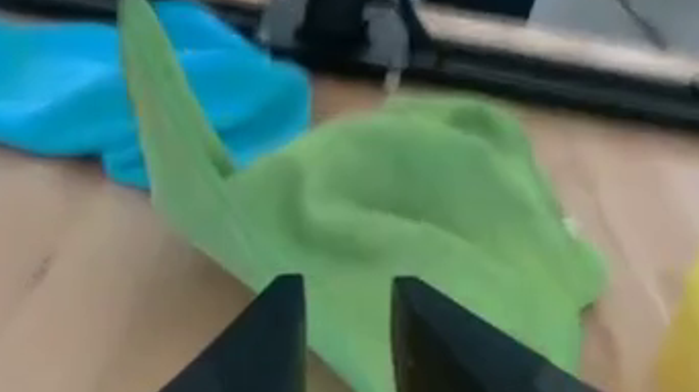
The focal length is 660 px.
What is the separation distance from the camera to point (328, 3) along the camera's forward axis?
20.87 inches

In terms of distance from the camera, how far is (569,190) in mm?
463

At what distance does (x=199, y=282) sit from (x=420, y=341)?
0.841 ft

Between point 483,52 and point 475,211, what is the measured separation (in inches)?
11.39

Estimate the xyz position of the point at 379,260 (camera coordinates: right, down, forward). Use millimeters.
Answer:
(12, 28, 294)

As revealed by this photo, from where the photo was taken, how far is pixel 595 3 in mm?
3512

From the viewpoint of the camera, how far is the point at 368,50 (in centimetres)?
54.3

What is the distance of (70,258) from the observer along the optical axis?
12.83 inches

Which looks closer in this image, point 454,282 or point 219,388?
point 219,388

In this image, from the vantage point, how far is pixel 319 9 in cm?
53.4

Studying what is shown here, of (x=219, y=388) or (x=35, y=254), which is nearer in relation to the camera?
(x=219, y=388)

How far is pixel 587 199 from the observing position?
0.460 m

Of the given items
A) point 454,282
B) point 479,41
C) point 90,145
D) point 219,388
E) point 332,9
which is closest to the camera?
point 219,388

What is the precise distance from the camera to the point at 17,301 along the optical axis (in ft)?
0.970

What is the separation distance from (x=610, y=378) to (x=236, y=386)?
301mm

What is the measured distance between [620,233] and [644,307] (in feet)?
0.222

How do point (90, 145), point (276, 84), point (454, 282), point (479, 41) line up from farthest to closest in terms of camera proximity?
point (479, 41) → point (276, 84) → point (90, 145) → point (454, 282)

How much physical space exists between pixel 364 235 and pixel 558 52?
1.406 feet

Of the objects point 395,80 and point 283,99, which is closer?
point 283,99

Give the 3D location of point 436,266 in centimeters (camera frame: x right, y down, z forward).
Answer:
(3.8, 3.1, 29.9)

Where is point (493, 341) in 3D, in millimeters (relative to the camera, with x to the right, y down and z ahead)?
(17, 18, 82)

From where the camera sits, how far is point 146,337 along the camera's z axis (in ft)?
0.965

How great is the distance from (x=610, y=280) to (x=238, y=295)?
21.3 cm
